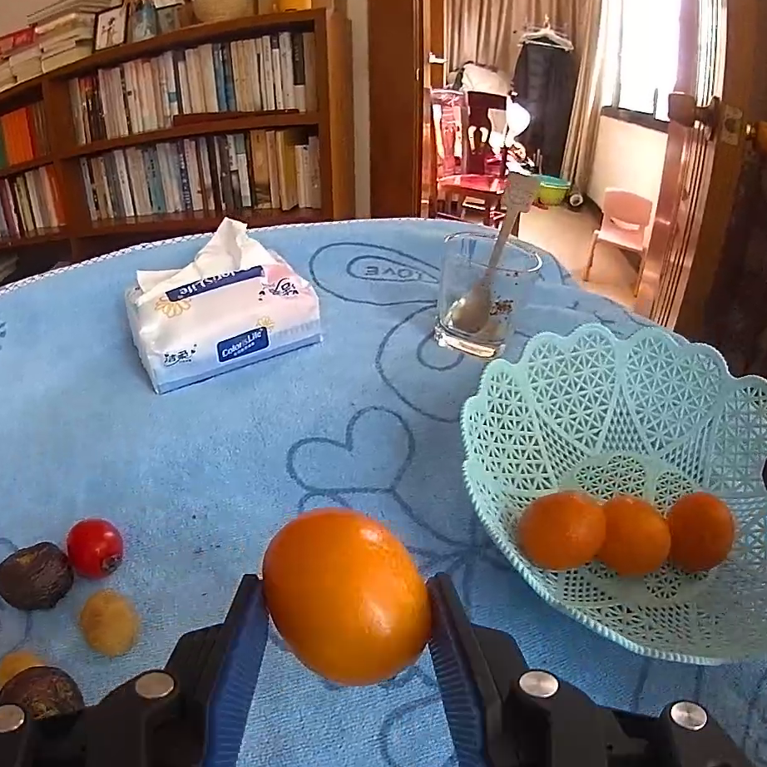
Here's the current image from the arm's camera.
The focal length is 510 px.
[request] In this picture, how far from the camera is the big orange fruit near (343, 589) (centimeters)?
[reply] Approx. 10.1 cm.
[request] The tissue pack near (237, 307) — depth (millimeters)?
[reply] Approx. 326 mm.
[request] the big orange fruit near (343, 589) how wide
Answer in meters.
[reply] Approx. 0.033 m.
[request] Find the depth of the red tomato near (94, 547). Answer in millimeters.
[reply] Approx. 219 mm.
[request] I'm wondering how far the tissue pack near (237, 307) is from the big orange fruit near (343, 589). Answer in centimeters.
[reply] Approx. 26.7 cm.
